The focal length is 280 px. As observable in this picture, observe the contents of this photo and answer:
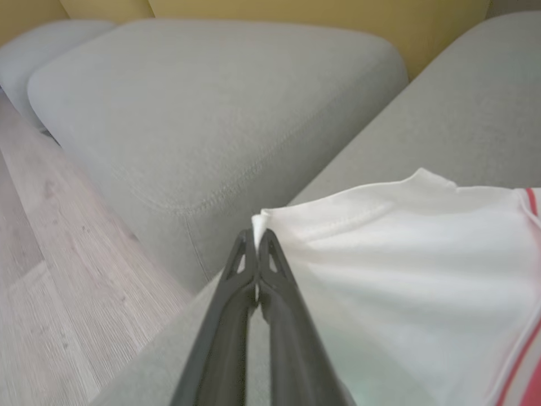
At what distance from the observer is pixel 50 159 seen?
46.54 inches

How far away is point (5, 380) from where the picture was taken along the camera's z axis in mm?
552

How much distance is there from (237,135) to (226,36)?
0.389 meters

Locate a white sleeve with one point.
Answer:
[402, 282]

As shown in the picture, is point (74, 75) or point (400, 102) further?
point (74, 75)

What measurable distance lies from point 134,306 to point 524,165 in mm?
717

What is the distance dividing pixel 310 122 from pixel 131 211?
11.48 inches

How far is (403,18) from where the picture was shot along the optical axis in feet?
1.757

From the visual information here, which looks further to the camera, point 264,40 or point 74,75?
point 74,75

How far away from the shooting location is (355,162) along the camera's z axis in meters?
0.293

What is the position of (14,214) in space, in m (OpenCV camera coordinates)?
(-0.974, 0.042, 0.963)

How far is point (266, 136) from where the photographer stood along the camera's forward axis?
15.09 inches

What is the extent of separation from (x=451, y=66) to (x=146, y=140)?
17.35 inches

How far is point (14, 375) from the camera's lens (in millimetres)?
557

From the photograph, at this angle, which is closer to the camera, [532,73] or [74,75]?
[532,73]

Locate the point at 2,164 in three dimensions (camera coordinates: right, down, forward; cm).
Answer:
(-133.0, -19.3, 125.5)

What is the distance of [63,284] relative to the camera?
70.5cm

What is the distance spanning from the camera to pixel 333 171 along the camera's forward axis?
0.980ft
